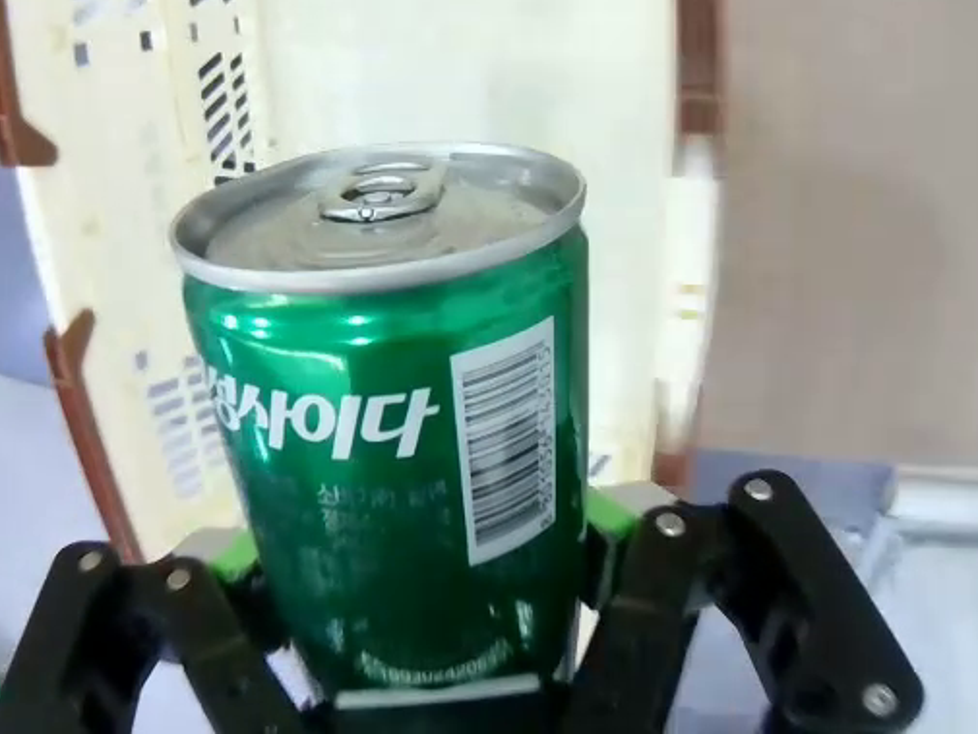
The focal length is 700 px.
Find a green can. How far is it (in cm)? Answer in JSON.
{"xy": [384, 297], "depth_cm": 8.2}
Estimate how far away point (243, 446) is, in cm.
9.6
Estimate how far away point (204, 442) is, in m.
0.373
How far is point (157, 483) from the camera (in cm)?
33.3
